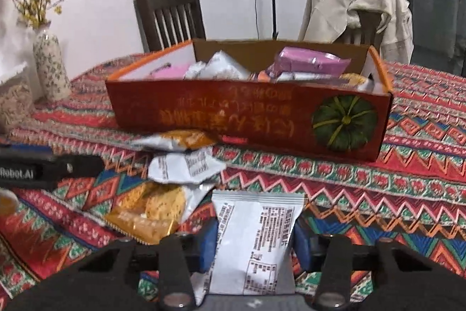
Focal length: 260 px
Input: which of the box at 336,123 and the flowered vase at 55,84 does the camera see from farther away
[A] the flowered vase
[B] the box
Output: A
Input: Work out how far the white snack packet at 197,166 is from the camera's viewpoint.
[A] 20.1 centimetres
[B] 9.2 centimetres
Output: A
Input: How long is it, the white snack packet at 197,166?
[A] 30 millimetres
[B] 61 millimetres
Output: B
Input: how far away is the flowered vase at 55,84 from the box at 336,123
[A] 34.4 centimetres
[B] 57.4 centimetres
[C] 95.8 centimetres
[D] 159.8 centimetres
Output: B
